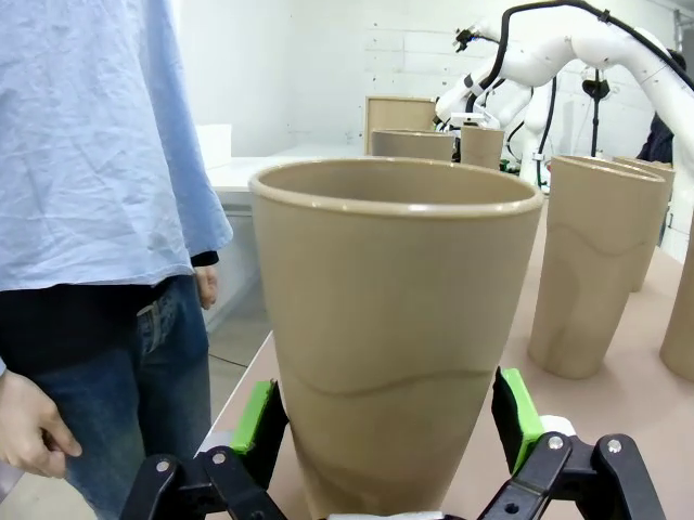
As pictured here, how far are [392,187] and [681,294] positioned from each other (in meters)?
0.289

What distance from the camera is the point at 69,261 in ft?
0.906

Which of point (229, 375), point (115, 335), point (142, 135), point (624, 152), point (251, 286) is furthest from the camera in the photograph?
point (624, 152)

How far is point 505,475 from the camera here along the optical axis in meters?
0.180

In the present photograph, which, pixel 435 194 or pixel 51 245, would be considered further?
pixel 51 245

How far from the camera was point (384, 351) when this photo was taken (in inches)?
3.00

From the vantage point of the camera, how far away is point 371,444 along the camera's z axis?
91 millimetres

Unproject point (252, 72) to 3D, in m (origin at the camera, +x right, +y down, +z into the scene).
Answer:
(-0.640, -1.310, 2.356)

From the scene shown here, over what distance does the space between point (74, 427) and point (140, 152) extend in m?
0.301

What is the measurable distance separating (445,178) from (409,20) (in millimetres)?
3623

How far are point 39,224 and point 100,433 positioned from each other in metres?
0.246

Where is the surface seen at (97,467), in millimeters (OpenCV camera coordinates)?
(-302, 242, 359)

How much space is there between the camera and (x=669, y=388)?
22.6 cm

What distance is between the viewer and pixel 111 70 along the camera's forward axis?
272 millimetres

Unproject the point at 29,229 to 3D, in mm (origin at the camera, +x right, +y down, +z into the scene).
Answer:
(-268, -32, 251)

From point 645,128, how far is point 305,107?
325.9cm

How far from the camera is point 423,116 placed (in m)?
2.077

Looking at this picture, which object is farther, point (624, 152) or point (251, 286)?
point (624, 152)

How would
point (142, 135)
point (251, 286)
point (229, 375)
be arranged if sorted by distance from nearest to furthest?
point (142, 135) → point (229, 375) → point (251, 286)

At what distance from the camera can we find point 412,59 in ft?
10.262

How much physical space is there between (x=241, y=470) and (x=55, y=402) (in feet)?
1.197

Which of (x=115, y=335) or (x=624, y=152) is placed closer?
(x=115, y=335)

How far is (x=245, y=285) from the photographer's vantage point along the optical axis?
2389 millimetres
